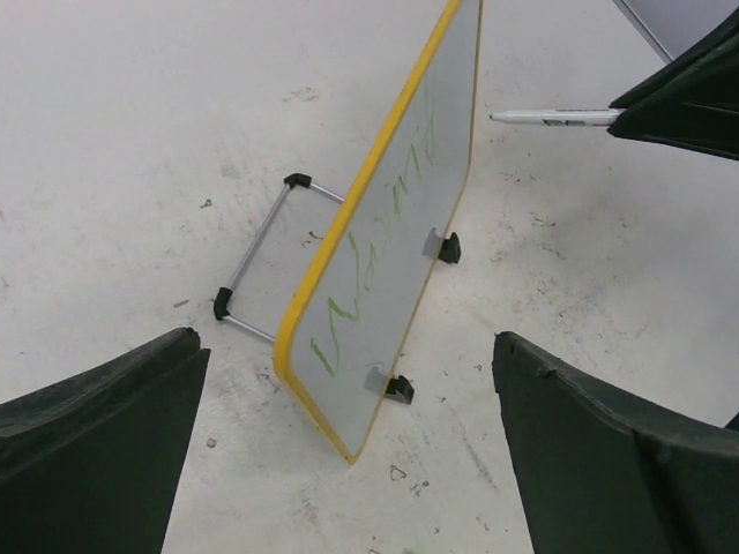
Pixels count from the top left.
Q1. Please identify which of the spot at pixel (180, 110) and the spot at pixel (540, 458) is nearest the camera.
A1. That's the spot at pixel (540, 458).

Q2. So is the spot at pixel (234, 169) further from the camera than 0.58 m, would you say? Yes or no?
A2. No.

Q3. From the camera's point of view, is the spot at pixel (180, 226) more than 0.89 m away? Yes or no?
A3. No.

Q4. camera to the spot at pixel (480, 262) distance pls
A4. I'd estimate 0.482 m.

Q5. At what distance from the camera does the spot at pixel (441, 476) appear?
A5. About 0.396 m.

